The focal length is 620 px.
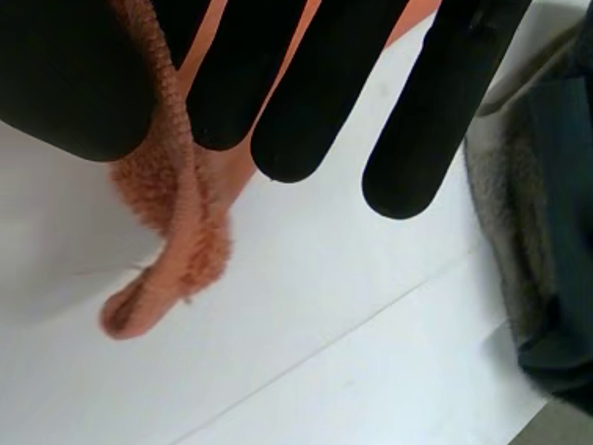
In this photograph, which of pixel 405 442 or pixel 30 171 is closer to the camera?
pixel 30 171

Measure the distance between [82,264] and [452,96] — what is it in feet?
0.458

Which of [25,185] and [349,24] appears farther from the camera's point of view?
[25,185]

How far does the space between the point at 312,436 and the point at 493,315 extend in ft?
0.493

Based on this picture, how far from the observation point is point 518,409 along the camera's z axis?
1.332 ft

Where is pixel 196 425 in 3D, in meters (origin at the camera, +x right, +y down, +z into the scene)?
(-0.039, 0.080, 0.243)

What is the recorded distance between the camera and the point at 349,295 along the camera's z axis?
0.299 meters

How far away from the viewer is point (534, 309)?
0.388m

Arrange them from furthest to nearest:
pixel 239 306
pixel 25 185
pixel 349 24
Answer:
pixel 239 306 > pixel 25 185 > pixel 349 24

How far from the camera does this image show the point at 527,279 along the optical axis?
1.256ft

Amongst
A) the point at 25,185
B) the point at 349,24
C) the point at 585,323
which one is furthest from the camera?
the point at 585,323

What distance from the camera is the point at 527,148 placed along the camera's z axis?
0.341m

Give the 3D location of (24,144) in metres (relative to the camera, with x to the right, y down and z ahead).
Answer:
(-0.089, -0.025, 0.192)

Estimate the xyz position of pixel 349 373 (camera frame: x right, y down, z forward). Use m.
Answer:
(0.024, 0.071, 0.301)

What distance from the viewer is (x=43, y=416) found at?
0.201 meters

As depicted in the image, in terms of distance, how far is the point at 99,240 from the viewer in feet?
0.696

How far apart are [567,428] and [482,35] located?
94.6cm

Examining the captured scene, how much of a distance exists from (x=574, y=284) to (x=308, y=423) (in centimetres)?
15.1

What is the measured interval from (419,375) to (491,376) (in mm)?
69

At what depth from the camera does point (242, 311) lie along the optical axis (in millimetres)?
256

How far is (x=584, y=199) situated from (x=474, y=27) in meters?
0.218

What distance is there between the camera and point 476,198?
35.8cm
